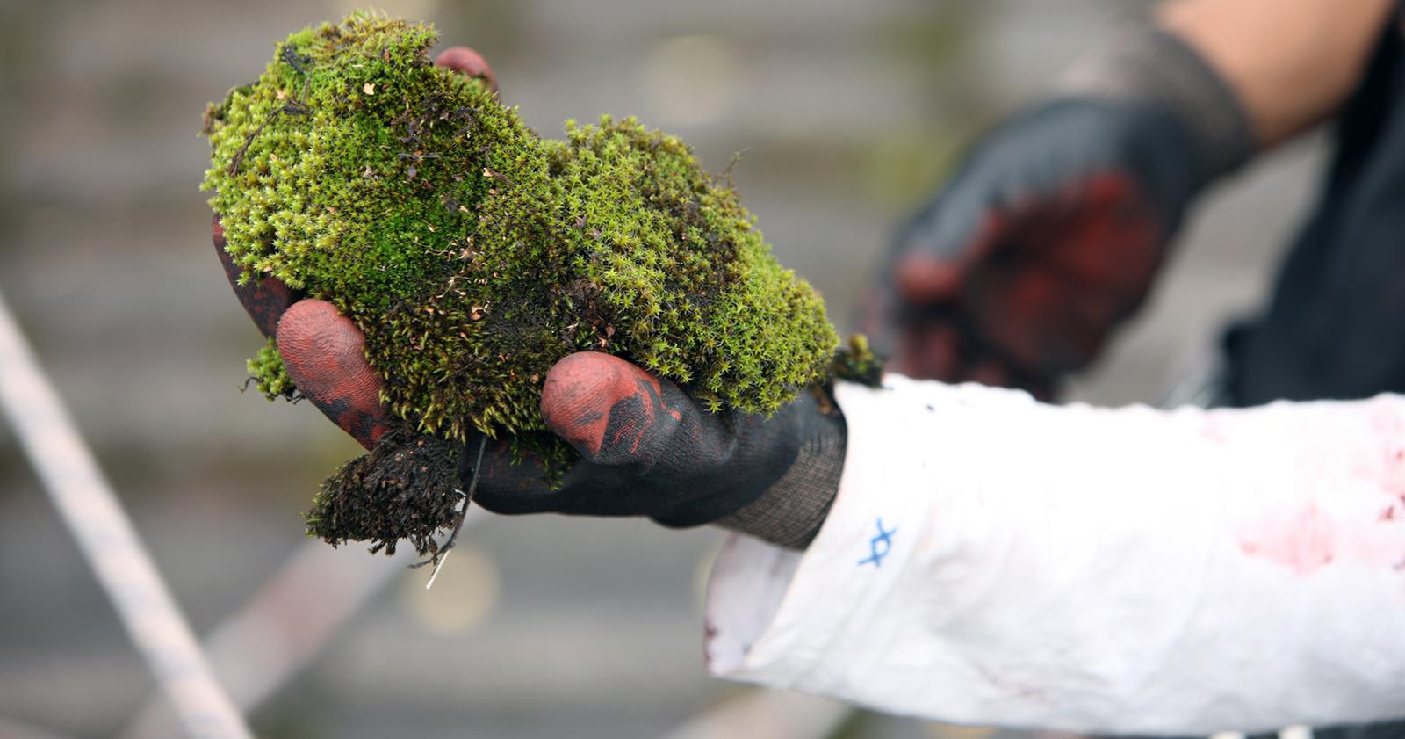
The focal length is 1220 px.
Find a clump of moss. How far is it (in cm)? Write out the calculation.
Pixel: (489, 249)
Opposite edges: (214, 148), (826, 367)
Size in the image = sqrt((826 - 214)**2 + (367 - 148)**2) = 650 px
Actual size ~ 15.6 cm
Distance from the camera = focal length * actual size / size in the image = 1220 * 15.6 / 650 = 29.3 cm
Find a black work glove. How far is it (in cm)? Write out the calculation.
Pixel: (596, 420)
Opposite edges: (242, 302), (832, 499)
Size in the image = sqrt((832 - 242)**2 + (499 - 302)**2) = 622 px
Actual size ~ 15.6 cm
Distance from the camera = focal length * actual size / size in the image = 1220 * 15.6 / 622 = 30.6 cm
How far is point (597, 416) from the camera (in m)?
0.282
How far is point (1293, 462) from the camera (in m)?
0.333
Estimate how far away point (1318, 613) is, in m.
0.326
